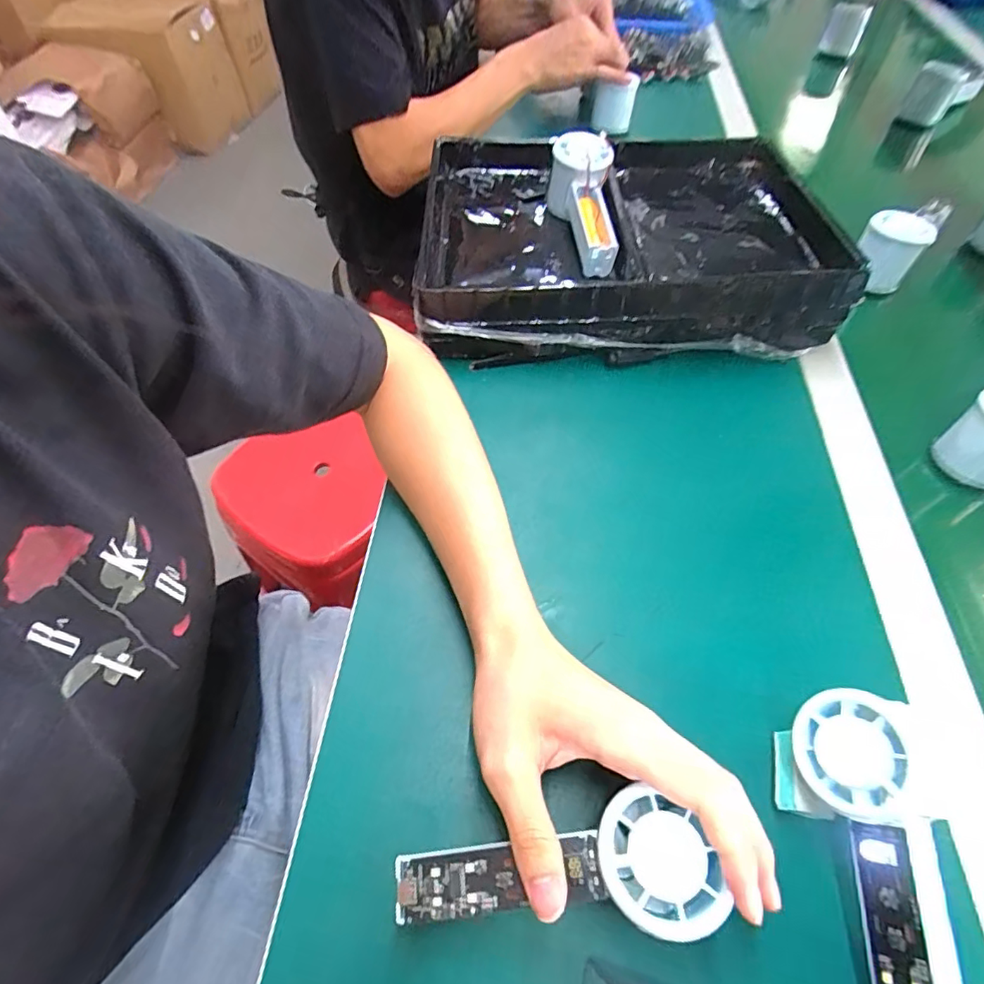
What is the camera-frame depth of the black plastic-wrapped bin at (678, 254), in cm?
53.0
